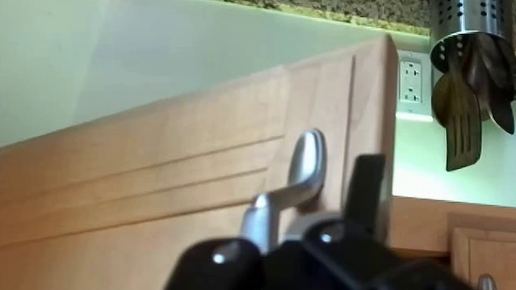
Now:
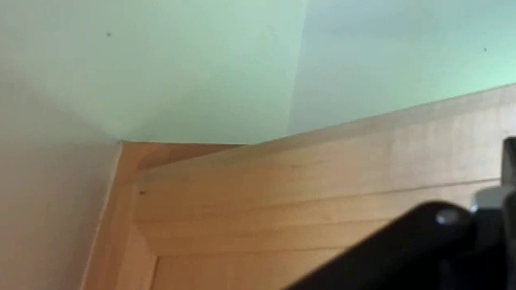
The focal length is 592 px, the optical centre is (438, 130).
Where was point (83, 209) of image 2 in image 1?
out of view
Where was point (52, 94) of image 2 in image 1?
out of view
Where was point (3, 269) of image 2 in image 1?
out of view
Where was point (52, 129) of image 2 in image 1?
out of view
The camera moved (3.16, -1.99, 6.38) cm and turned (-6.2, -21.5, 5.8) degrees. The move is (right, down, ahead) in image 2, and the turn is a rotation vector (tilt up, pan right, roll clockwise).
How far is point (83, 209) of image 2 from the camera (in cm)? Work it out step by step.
In image 1: out of view, so can't triangulate
Depth by eye ~ 38.8 cm
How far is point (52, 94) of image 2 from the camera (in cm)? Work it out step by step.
In image 1: out of view, so can't triangulate
Depth by eye ~ 36.0 cm
